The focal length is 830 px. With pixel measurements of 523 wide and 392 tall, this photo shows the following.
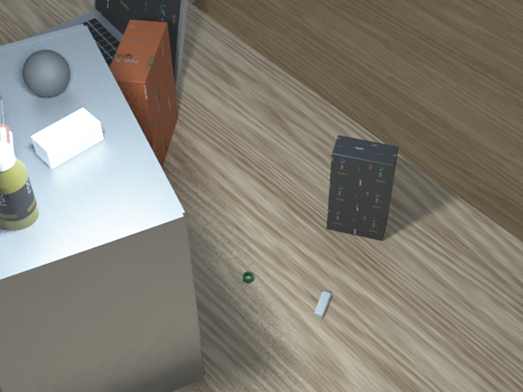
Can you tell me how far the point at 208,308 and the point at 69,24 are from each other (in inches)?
29.81

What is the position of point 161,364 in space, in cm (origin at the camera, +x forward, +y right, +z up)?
(107.2, -13.0, -21.9)

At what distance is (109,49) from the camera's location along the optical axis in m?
1.620

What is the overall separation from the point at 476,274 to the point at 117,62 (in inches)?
25.20

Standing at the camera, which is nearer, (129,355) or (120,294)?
(120,294)

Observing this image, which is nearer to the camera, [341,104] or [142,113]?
[142,113]

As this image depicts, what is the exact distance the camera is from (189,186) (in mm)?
1387

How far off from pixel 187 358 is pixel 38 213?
0.312 meters

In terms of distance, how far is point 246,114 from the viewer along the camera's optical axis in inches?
59.29

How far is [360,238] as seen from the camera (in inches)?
51.44

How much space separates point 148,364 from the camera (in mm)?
1059

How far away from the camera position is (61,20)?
1.707 meters

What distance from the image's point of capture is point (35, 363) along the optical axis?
3.137ft

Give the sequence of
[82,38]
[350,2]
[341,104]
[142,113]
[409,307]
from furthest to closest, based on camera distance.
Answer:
1. [350,2]
2. [341,104]
3. [142,113]
4. [409,307]
5. [82,38]

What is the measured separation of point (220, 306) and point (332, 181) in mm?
250

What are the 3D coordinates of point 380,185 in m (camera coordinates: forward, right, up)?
(1.213, 0.175, 0.015)

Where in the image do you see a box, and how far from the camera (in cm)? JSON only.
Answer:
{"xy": [148, 82], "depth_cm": 126.7}

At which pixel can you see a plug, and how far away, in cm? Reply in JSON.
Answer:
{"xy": [323, 303], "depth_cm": 121.5}

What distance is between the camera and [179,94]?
1547mm
